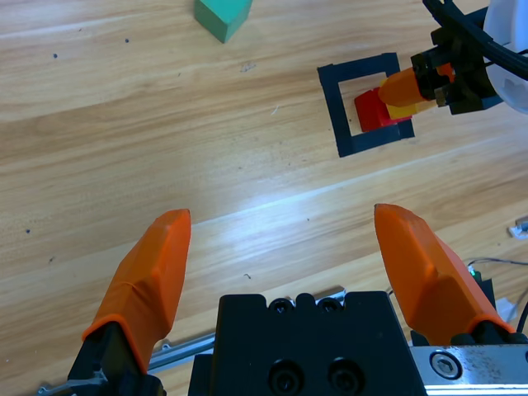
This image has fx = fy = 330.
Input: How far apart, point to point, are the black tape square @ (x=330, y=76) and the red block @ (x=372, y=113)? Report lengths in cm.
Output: approx. 6.5 centimeters
